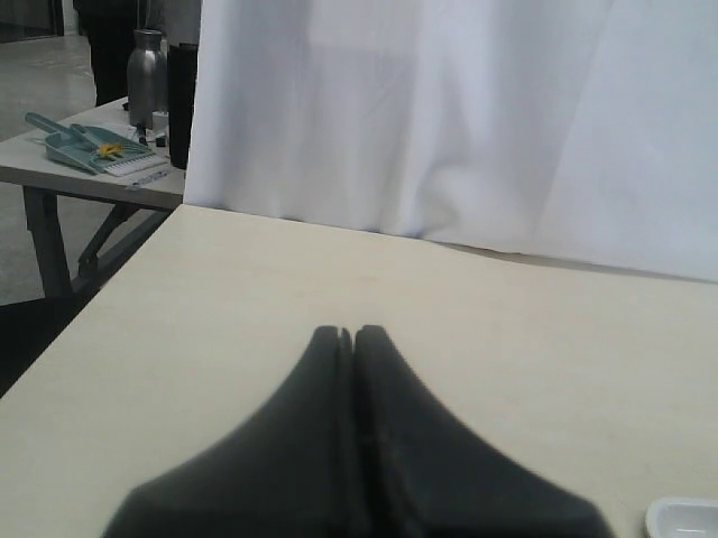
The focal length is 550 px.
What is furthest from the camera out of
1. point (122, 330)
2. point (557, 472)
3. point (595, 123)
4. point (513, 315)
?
point (595, 123)

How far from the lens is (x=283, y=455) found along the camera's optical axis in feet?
0.220

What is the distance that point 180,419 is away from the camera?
0.365 m

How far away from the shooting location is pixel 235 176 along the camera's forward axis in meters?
0.649

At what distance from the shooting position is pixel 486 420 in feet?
1.322

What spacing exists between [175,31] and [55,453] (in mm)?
657

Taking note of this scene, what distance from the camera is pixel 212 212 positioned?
25.96 inches

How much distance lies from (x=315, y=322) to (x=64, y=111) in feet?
8.147

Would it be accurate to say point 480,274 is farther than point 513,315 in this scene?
Yes

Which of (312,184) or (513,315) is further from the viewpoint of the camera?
(312,184)

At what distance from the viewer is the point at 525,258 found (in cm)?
65.8

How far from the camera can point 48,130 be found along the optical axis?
815 mm

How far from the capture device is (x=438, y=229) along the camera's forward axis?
659 mm

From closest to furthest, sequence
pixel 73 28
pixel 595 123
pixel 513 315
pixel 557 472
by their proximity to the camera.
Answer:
pixel 557 472, pixel 513 315, pixel 595 123, pixel 73 28

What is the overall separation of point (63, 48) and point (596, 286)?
13.669 ft

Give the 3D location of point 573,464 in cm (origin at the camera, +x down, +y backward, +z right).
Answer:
(14.9, -37.7, 14.6)

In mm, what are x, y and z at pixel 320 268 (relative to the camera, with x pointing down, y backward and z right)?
(26, -571, -38)

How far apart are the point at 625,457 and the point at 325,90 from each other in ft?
1.448

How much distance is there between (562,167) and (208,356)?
428mm

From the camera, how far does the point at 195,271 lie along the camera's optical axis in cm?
53.5

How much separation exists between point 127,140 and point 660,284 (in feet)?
2.423

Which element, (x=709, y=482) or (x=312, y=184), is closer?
(x=709, y=482)

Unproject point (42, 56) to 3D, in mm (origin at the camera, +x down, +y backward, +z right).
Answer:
(-1181, -3517, -1985)
